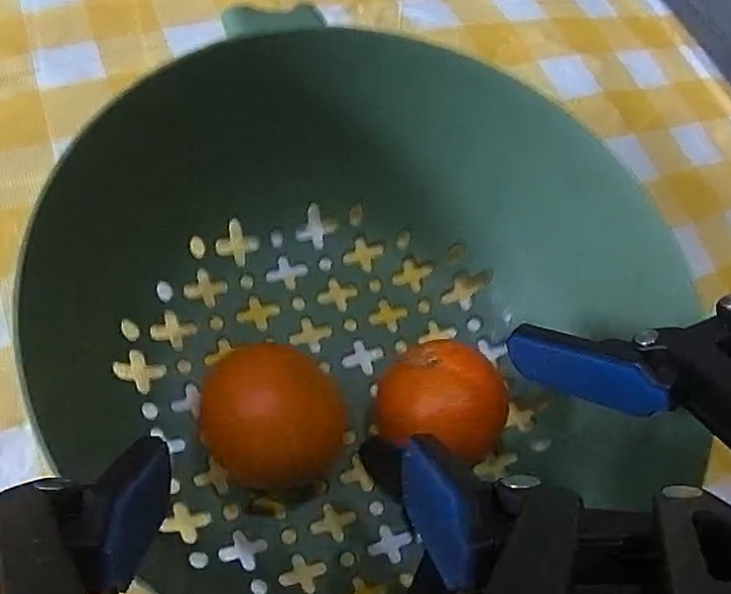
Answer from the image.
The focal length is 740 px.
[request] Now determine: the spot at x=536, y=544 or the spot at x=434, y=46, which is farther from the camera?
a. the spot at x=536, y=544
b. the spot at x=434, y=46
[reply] b
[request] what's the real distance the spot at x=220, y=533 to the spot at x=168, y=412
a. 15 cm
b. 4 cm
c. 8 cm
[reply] b
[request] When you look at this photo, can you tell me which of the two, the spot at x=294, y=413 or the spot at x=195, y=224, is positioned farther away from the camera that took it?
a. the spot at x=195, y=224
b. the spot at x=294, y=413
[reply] a
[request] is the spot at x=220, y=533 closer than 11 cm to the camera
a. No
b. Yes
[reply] a
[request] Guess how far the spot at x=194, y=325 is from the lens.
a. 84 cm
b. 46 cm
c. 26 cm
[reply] c
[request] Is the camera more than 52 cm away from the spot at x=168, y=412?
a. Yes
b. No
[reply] b
